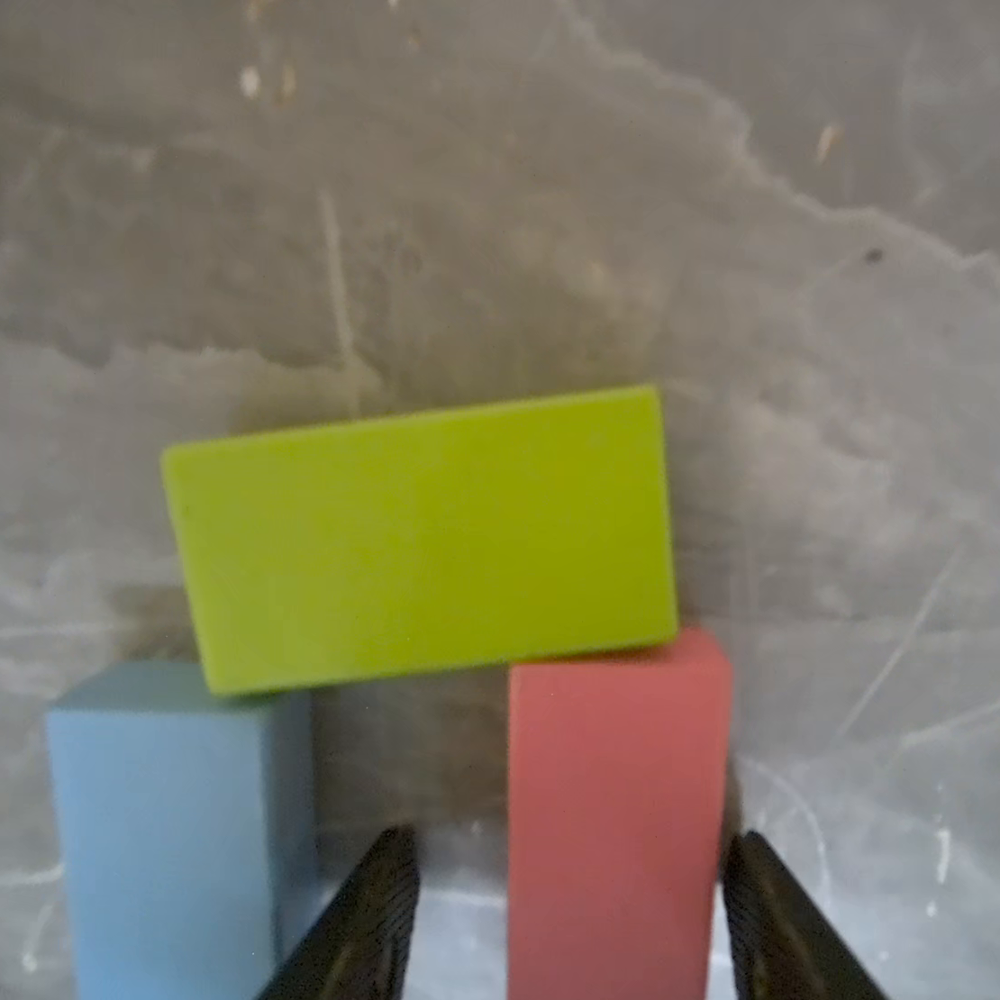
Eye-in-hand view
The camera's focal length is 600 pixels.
In 3D, how far are the fingertips from the pink block at x=613, y=823 in centimetres? Just the number.
Answer:
2.0
what's the side-to-side gap from the fingers to the light blue block at x=170, y=842
(Unit: centimetres) Just the number. Use signs: + is right.
Answer:
-5.3
how far r the fingers from the green block at x=422, y=537
(Unit: centimetres) Just the number.
Answer:
5.6
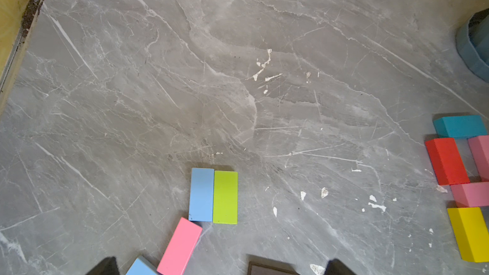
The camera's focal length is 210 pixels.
In 3D, how far are the fingertips from the green block at x=225, y=196 in centimetres? Just the number.
Answer:
16.8
what's the side-to-side gap from the fingers to the teal block at x=460, y=126
(Unit: centimetres) Just the number. Count right as positive.
Answer:
+35.1
how far r the fingers from the pale blue block at x=200, y=195
(Unit: centimetres) Just the number.
Answer:
16.8
